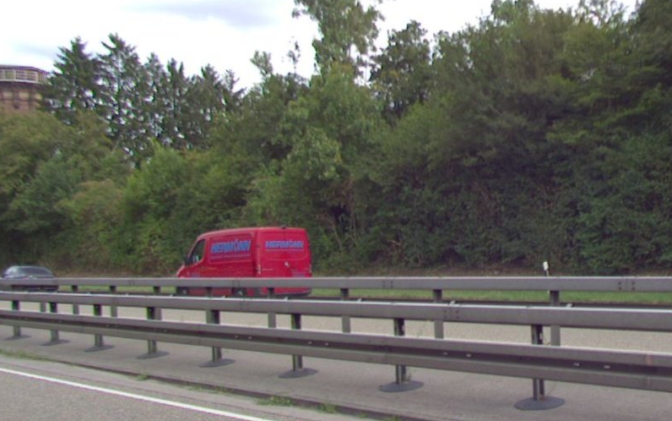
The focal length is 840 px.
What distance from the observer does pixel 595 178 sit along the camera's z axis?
28.2 m

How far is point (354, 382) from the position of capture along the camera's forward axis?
33.0ft

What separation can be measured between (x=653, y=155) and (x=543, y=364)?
20.1 metres

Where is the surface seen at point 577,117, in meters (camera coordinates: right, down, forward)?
(8.70, -3.30, 29.70)

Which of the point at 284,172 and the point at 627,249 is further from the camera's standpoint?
the point at 284,172

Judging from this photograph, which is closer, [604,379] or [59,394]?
[604,379]

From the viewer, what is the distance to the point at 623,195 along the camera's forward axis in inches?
1031

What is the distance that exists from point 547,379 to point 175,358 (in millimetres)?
7642

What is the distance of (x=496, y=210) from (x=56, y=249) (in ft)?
152

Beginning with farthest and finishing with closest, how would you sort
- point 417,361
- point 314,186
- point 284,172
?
point 284,172 → point 314,186 → point 417,361

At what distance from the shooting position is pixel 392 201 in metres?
35.7

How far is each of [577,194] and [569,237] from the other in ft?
4.93

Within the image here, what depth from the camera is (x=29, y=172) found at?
232ft

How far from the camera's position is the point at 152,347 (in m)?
14.2

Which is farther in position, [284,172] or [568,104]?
[284,172]

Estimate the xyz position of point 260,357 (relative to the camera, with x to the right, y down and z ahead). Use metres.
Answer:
(-1.08, 2.13, 12.88)

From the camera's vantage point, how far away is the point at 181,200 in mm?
50129

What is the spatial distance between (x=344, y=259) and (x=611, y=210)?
8.90 m

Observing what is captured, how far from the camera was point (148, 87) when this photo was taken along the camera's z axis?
81.9 m

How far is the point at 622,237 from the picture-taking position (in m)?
25.8

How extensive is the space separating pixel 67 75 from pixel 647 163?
2446 inches

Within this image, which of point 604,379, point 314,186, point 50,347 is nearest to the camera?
point 604,379

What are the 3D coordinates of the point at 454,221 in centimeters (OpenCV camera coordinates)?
(453, 39, 3196)
